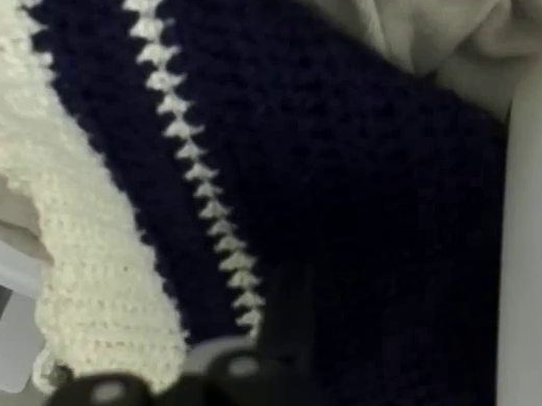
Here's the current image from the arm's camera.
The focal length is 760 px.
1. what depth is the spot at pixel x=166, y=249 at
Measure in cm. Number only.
23.6
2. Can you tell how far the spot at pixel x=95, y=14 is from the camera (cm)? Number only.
20.6
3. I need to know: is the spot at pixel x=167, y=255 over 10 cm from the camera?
yes
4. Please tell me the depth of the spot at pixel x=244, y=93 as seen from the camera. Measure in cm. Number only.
20.7
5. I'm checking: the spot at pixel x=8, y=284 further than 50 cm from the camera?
yes
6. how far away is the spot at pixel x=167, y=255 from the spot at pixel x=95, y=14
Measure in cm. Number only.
7.3
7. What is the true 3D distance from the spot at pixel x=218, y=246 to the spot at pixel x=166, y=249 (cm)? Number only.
1.7
